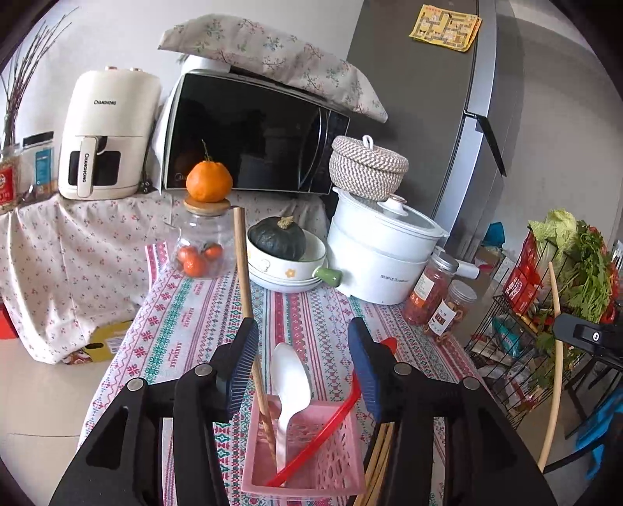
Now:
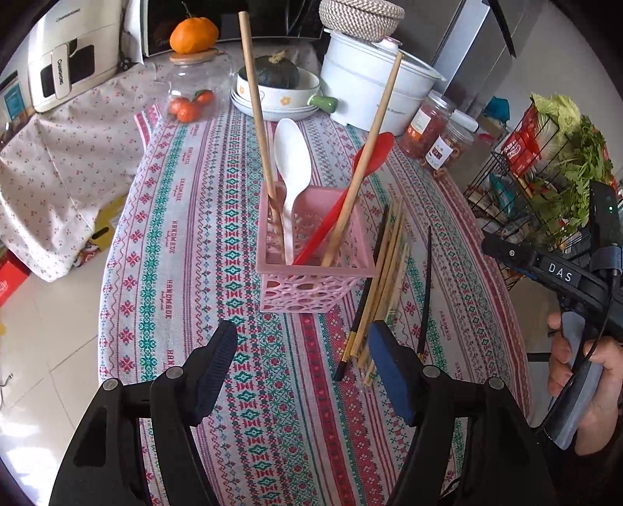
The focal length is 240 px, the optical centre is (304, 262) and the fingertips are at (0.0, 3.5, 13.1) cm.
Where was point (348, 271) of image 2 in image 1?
[336, 491]
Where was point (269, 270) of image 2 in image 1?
[255, 490]
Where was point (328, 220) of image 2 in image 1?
[321, 437]
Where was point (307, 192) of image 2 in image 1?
[303, 411]
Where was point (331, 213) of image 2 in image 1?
[324, 429]
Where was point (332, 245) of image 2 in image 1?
[324, 461]
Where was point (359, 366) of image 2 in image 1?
out of view
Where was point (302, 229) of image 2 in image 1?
[295, 438]
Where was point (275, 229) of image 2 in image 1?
[267, 439]
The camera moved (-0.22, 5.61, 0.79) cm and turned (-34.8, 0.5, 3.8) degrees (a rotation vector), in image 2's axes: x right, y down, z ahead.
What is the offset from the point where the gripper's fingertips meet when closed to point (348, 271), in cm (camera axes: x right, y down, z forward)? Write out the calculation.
Match in image 1: (336, 491)
Lens distortion: too large to triangulate
Estimated depth ≈ 15.2 cm
Right of the camera = (x - centre x) × depth / focal length = (348 - 304) × 15.2 / 240 = 2.8 cm
Down from the camera = (y - centre y) × depth / focal length = (271 - 262) × 15.2 / 240 = 0.6 cm
From the fingertips = (right, down, depth) - fingertips = (2.8, 0.6, 15.2) - (0.0, 3.5, 13.1) = (2.8, -2.9, 2.1) cm
Would closing now pinch that exact spot? no
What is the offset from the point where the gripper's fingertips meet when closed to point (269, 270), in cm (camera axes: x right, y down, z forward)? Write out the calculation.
Match in image 1: (255, 490)
Lens distortion: too large to triangulate
Estimated depth ≈ 14.1 cm
Right of the camera = (x - centre x) × depth / focal length = (269 - 304) × 14.1 / 240 = -2.1 cm
Down from the camera = (y - centre y) × depth / focal length = (270 - 262) × 14.1 / 240 = 0.5 cm
From the fingertips = (right, down, depth) - fingertips = (-2.1, 0.5, 14.1) - (0.0, 3.5, 13.1) = (-2.1, -3.0, 1.0) cm
Would closing now pinch that exact spot? no
